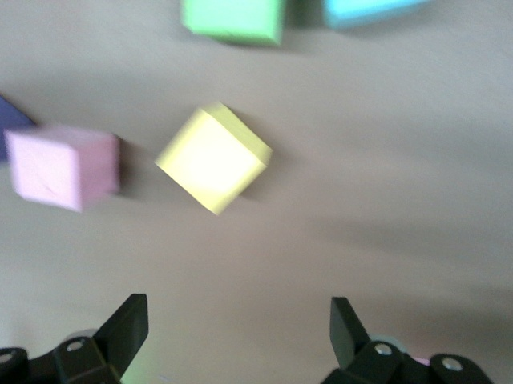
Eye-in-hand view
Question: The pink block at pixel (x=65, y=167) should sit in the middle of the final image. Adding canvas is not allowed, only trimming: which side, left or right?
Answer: right

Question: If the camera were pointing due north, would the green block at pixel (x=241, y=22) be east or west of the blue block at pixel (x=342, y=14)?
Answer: west

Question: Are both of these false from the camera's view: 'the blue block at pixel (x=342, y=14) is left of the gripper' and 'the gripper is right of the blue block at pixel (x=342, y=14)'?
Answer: yes

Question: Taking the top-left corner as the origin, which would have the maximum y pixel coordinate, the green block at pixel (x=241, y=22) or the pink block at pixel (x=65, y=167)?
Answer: the pink block

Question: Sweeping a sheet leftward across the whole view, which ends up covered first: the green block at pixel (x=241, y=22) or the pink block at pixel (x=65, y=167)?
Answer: the green block

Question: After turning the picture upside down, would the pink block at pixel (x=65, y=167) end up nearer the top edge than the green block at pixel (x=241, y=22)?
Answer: yes

